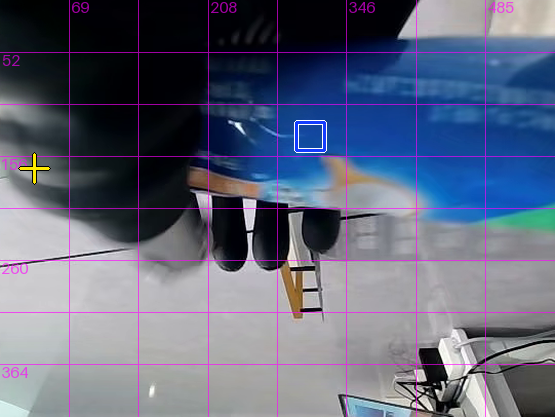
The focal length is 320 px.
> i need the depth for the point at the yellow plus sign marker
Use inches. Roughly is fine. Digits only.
2
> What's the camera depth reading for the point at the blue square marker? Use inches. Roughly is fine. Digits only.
3
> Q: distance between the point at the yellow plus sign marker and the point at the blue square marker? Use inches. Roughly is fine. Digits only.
2
